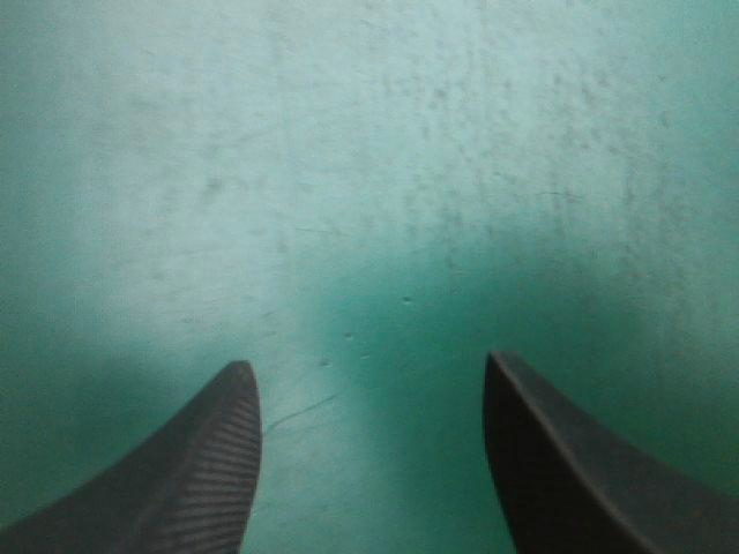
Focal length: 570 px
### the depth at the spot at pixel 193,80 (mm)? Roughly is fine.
218

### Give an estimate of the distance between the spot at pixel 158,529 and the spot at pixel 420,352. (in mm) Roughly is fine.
183

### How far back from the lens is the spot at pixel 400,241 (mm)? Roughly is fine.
248

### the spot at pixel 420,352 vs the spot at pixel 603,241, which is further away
spot at pixel 603,241

